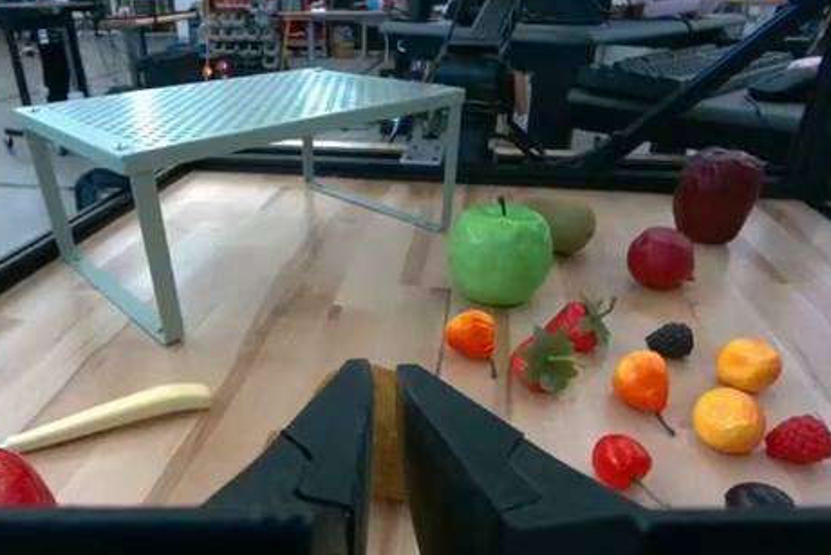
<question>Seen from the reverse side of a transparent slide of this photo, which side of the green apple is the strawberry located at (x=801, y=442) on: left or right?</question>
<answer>Left</answer>
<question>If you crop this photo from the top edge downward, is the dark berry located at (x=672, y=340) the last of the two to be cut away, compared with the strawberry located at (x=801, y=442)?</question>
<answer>No</answer>
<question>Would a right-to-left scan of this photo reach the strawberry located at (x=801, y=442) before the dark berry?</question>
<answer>Yes</answer>
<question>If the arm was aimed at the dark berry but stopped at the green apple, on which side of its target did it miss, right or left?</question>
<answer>Left</answer>
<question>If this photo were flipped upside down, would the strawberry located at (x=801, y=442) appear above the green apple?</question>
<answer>Yes</answer>
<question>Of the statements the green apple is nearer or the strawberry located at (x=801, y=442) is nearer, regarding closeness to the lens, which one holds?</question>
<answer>The strawberry is nearer</answer>
